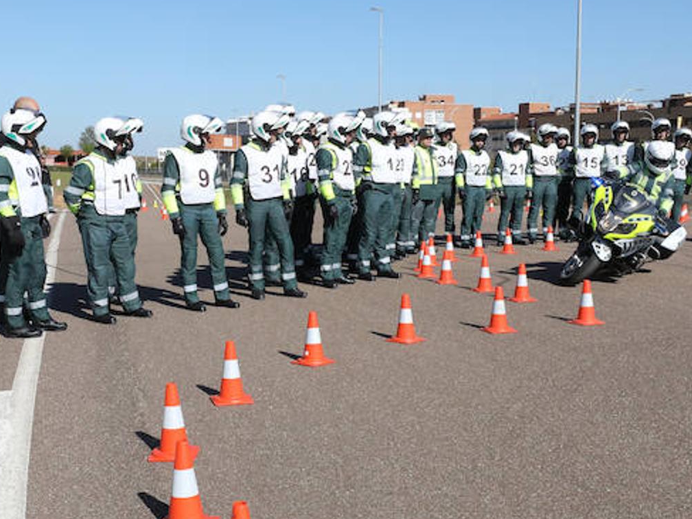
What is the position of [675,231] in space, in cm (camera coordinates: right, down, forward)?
(443, -38, 1249)

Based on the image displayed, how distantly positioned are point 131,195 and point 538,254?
878cm

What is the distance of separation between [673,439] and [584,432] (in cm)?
50

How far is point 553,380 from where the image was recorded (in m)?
7.00

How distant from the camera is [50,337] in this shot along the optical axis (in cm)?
857

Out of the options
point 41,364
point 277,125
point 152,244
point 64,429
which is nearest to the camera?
point 64,429

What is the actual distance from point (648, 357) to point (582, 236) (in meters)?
4.73

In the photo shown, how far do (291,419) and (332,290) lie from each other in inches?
243

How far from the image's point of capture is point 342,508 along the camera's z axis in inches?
171

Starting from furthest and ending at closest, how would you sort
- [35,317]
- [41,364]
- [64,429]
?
[35,317] > [41,364] > [64,429]

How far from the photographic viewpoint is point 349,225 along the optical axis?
1306cm

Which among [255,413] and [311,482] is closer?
[311,482]

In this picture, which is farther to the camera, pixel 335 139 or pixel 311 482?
pixel 335 139

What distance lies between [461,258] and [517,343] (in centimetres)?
725

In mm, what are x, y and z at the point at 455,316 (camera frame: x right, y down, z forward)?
(1194, 625, 9918)

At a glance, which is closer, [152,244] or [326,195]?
[326,195]

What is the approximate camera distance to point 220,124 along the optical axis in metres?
10.4

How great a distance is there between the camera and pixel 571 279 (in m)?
12.2

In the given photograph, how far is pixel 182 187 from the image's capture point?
1015 cm

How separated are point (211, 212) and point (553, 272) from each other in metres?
5.80

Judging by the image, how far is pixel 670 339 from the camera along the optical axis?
340 inches

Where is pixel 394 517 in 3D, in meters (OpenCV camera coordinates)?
(0.22, 1.23, 4.24)

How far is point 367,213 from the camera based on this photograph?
1246 cm
